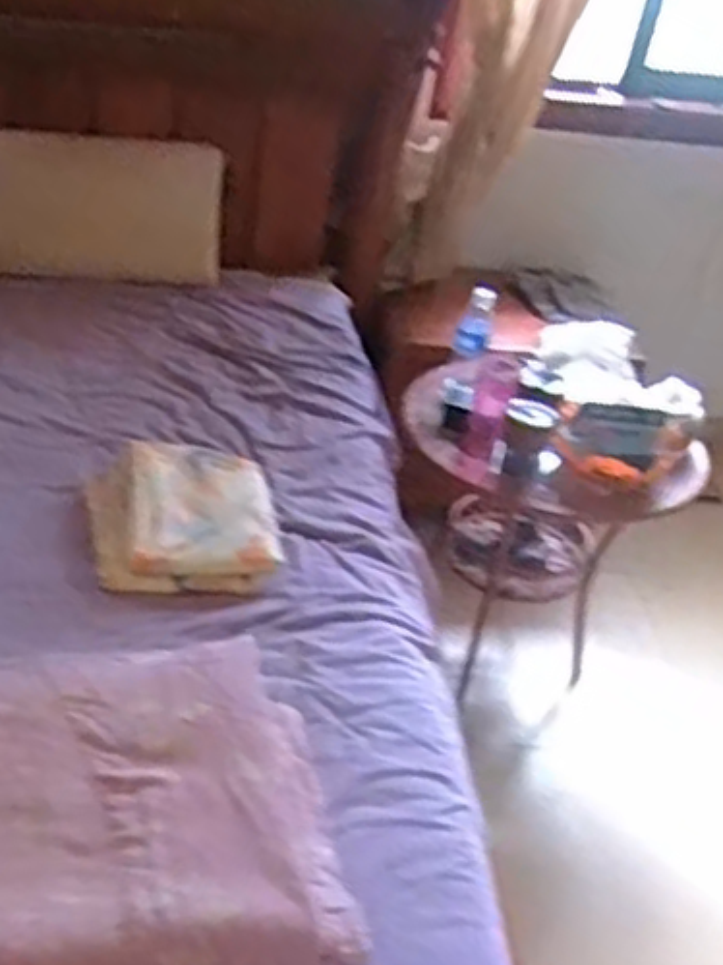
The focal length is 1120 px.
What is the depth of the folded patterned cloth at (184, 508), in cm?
169.6
